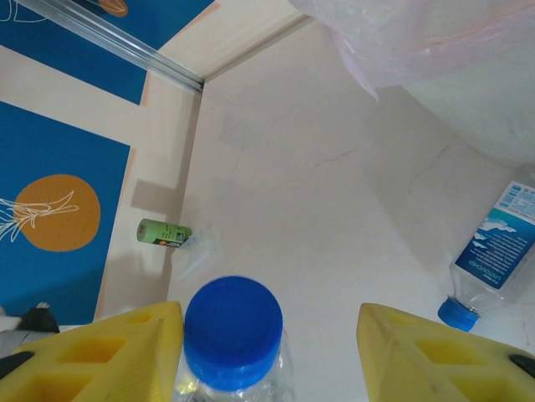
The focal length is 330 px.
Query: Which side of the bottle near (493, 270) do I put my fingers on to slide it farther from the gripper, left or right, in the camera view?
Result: left
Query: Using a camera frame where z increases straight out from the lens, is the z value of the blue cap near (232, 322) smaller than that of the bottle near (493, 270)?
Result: yes
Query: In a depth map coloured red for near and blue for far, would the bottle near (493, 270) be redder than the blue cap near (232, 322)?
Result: no
